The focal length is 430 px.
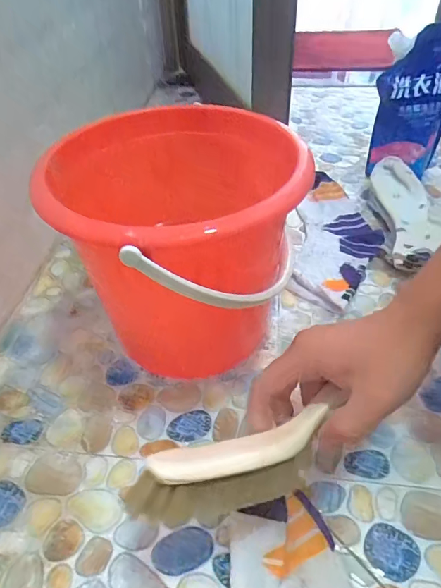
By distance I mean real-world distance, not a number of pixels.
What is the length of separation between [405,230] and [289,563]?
39.7cm

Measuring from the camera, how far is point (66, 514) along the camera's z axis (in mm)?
326

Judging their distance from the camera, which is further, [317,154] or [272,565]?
[317,154]

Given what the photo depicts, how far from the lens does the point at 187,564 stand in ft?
0.984

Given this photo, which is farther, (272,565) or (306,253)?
(306,253)

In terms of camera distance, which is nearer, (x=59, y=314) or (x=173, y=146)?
(x=173, y=146)

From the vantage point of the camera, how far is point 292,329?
1.482 ft

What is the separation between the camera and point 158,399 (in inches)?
15.64

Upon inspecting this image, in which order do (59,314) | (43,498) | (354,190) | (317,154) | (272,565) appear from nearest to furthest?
(272,565), (43,498), (59,314), (354,190), (317,154)

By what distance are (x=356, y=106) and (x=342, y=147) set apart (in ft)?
0.697

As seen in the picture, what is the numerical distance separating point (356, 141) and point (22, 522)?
30.28 inches

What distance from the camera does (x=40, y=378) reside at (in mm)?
420

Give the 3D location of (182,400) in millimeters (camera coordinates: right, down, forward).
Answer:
(-36, 98, 395)

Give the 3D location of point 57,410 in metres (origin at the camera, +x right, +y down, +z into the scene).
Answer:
(-0.151, 0.108, 0.393)

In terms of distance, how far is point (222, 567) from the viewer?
0.297 meters

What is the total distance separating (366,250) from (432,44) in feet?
0.878

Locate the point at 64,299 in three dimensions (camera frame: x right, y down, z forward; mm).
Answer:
(-184, 6, 503)

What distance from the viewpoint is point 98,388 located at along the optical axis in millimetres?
408

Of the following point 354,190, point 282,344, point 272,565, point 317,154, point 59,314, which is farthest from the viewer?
point 317,154

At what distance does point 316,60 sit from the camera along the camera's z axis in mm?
1147

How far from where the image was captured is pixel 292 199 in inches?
11.55

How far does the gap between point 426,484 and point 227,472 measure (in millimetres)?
191

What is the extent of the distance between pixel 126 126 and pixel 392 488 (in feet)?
1.281
